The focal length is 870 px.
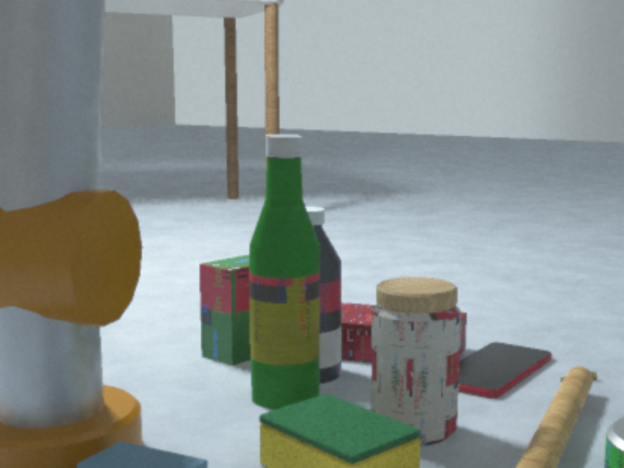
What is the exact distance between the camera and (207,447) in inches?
26.37

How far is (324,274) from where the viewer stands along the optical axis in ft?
2.60

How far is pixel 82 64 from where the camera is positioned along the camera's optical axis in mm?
616

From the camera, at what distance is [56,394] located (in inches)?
24.54

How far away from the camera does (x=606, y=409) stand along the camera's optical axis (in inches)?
28.61

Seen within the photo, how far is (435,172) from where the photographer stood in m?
2.88

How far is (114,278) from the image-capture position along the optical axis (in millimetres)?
633

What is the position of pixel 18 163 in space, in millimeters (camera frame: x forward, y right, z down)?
(604, -193, -46)

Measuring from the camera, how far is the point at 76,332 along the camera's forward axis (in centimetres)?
62.6

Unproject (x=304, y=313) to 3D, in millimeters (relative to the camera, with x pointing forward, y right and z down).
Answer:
(736, -6, 67)

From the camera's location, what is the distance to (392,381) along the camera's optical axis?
25.71 inches

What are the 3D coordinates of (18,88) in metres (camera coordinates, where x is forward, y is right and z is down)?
(0.603, -0.192, -0.096)
